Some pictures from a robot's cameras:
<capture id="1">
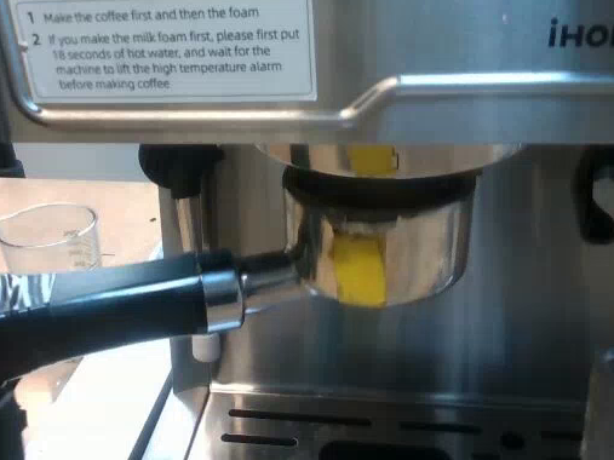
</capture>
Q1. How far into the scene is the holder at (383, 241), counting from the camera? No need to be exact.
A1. The holder at (383, 241) sits 21 centimetres from the camera.

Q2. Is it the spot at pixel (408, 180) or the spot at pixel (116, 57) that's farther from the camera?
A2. Comparing how far the spot at pixel (408, 180) and the spot at pixel (116, 57) are from the camera, the farther is the spot at pixel (408, 180).

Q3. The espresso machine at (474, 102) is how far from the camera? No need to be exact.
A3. The distance from the camera to the espresso machine at (474, 102) is 17 centimetres.

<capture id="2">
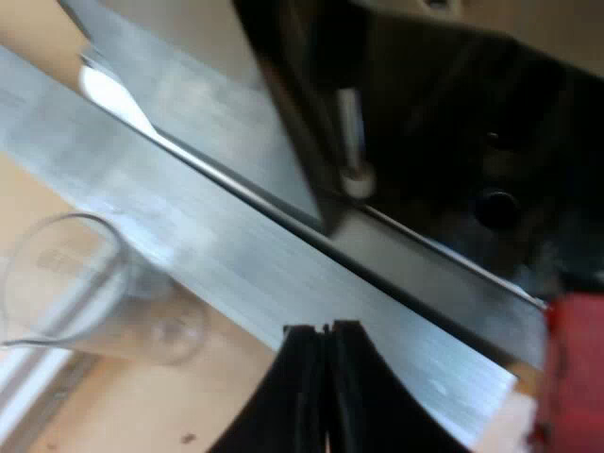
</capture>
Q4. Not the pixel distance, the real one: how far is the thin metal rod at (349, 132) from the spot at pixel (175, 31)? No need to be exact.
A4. Taking depth into account, the thin metal rod at (349, 132) and the spot at pixel (175, 31) are 7 centimetres apart.

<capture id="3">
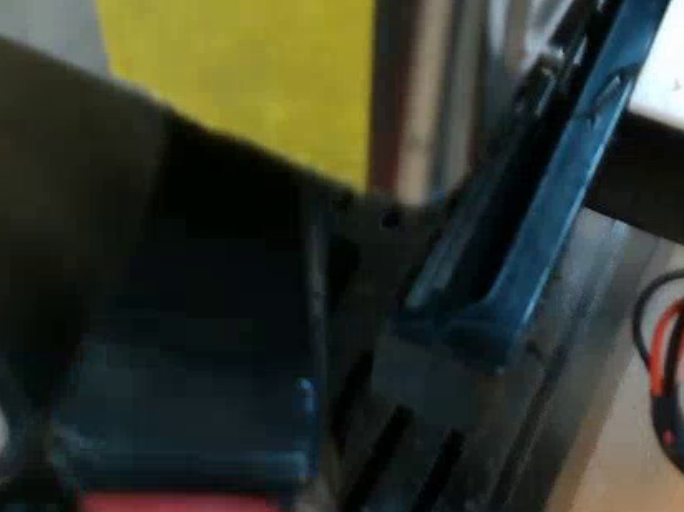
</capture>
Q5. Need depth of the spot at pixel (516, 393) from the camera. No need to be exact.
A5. Along the camera's viewing axis, the spot at pixel (516, 393) is 27 centimetres out.

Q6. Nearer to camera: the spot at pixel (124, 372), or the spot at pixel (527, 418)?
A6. Between the spot at pixel (527, 418) and the spot at pixel (124, 372), the nearer to the camera turns out to be the spot at pixel (124, 372).

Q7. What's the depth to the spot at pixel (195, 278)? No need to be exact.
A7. The distance from the camera to the spot at pixel (195, 278) is 10 centimetres.

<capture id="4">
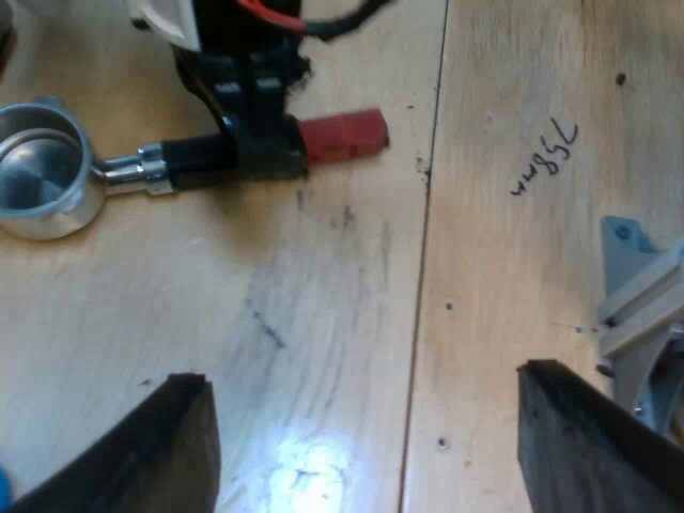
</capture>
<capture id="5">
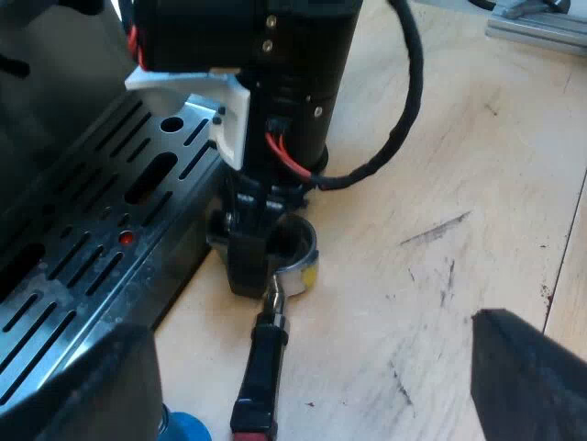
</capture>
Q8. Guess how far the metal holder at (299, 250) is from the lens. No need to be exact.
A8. Along the camera's viewing axis, the metal holder at (299, 250) is 39 centimetres out.

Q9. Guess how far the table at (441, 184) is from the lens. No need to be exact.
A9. The table at (441, 184) sits 48 centimetres from the camera.

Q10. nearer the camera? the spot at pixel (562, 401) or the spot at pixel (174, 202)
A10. Between the spot at pixel (562, 401) and the spot at pixel (174, 202), the one closer to the camera is the spot at pixel (562, 401).

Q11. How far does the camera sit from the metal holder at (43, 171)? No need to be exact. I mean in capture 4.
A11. By my estimate, the metal holder at (43, 171) is 32 centimetres from the camera.

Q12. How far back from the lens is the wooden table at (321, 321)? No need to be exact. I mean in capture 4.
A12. Relative to the camera, the wooden table at (321, 321) sits at a depth of 32 centimetres.

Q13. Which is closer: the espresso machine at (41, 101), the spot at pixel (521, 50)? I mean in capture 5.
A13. Out of the espresso machine at (41, 101) and the spot at pixel (521, 50), closest to the camera is the espresso machine at (41, 101).

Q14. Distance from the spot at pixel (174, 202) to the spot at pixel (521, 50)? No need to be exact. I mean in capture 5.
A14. The 3D distance between the spot at pixel (521, 50) and the spot at pixel (174, 202) comes to 41 centimetres.

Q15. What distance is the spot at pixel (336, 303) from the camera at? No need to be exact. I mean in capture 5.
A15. The spot at pixel (336, 303) lies at roughly 41 centimetres from the camera.

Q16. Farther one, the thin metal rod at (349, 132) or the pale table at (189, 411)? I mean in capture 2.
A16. Given the thin metal rod at (349, 132) and the pale table at (189, 411), the farther one from the lens is the pale table.

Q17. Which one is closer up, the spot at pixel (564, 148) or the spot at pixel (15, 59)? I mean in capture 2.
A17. From the camera's viewpoint, the closer of the spot at pixel (564, 148) and the spot at pixel (15, 59) is the spot at pixel (564, 148).

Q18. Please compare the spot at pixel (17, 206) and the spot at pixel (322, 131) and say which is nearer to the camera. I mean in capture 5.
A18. Comparing the spot at pixel (17, 206) with the spot at pixel (322, 131), the nearer to the camera is the spot at pixel (322, 131).

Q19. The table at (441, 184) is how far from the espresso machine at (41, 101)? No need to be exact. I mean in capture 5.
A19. The Euclidean distance from the espresso machine at (41, 101) to the table at (441, 184) measures 32 centimetres.

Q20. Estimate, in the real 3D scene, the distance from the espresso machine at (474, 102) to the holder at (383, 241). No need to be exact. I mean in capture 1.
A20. The espresso machine at (474, 102) and the holder at (383, 241) sit about 6 centimetres from each other.

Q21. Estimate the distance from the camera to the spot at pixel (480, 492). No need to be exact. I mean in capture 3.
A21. The range from the camera to the spot at pixel (480, 492) is 25 centimetres.

